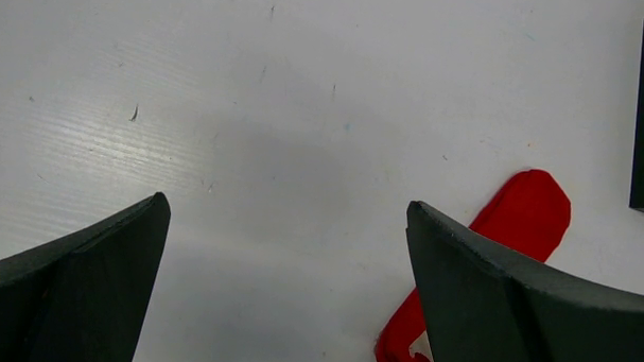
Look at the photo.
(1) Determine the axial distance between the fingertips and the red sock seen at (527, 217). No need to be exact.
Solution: 14 cm
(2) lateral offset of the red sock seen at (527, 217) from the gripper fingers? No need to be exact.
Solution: 23 cm to the right
